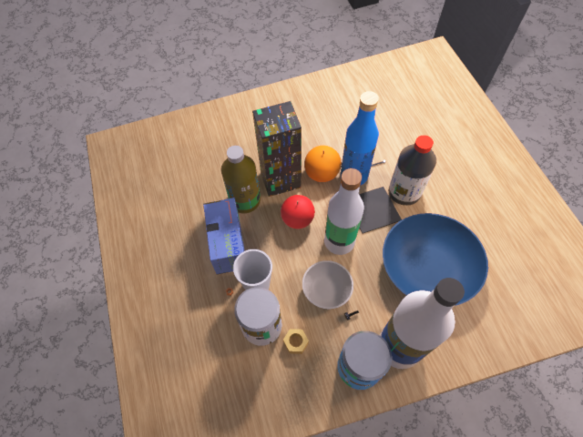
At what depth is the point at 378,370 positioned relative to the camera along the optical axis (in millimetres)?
677

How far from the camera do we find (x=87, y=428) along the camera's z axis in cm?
152.8

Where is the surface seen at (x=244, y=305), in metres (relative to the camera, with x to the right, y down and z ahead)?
(-0.077, 0.141, 0.724)

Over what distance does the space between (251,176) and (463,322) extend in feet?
1.510

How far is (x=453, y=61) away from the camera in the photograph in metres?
1.119

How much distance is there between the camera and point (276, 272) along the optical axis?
34.15 inches

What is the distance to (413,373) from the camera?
77.9 cm

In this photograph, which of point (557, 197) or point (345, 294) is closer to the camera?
point (345, 294)

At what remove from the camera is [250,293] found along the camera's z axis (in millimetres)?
734

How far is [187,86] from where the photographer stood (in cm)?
228.1

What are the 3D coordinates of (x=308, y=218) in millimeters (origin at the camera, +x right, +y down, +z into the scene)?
(32, 1, 871)

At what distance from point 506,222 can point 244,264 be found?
52.1 cm

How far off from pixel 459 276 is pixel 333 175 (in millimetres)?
304

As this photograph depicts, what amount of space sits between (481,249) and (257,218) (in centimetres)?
42.6

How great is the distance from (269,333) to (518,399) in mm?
1230

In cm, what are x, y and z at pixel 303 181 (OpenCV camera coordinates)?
(2.5, -7.9, 96.4)

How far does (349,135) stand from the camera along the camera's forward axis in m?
0.839

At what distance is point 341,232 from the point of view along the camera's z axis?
0.798m

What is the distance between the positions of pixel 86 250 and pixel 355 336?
4.944 ft
